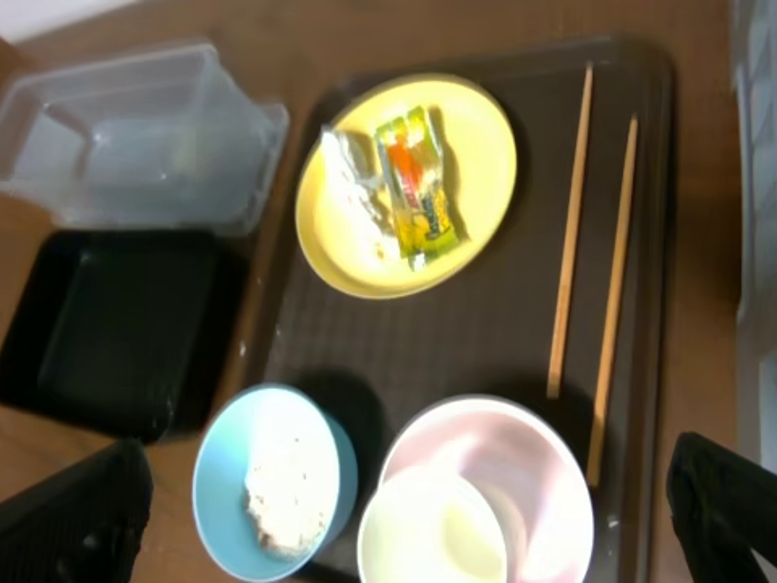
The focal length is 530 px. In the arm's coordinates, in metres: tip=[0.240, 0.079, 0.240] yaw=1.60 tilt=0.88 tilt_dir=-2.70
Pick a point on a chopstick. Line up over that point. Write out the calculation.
Chopstick: at (588, 83)
Where the gripper would land: (571, 484)
Gap right in the image ≈ 0.034 m
Gap up in the image ≈ 0.269 m
Image right, in the arm's axes = (cos(yaw), sin(yaw)) = (cos(1.60), sin(1.60)) = (-0.029, 1.000)
Image up, in the arm's axes = (-sin(yaw), cos(yaw)) = (-1.000, -0.029)
Move = gap right × image right + gap up × image up = 0.034 × (-0.029, 1.000) + 0.269 × (-1.000, -0.029) = (-0.270, 0.026) m
Goal = tip + move = (0.240, 0.079) + (-0.270, 0.026) = (-0.030, 0.105) m
Distance to move = √((-0.270)² + 0.026²) = 0.271 m
Already lined up (within 0.02 m)? 0.271 ≥ 0.02, so no
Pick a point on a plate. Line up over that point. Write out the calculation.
Plate: at (470, 115)
Where the gripper would land: (571, 484)
Gap right in the image ≈ -0.052 m
Gap up in the image ≈ 0.264 m
Image right, in the arm's axes = (cos(yaw), sin(yaw)) = (cos(1.60), sin(1.60)) = (-0.029, 1.000)
Image up, in the arm's axes = (-sin(yaw), cos(yaw)) = (-1.000, -0.029)
Move = gap right × image right + gap up × image up = -0.052 × (-0.029, 1.000) + 0.264 × (-1.000, -0.029) = (-0.262, -0.060) m
Goal = tip + move = (0.240, 0.079) + (-0.262, -0.060) = (-0.022, 0.019) m
Distance to move = √((-0.262)² + (-0.060)²) = 0.269 m
Already lined up (within 0.02 m)? 0.269 ≥ 0.02, so no
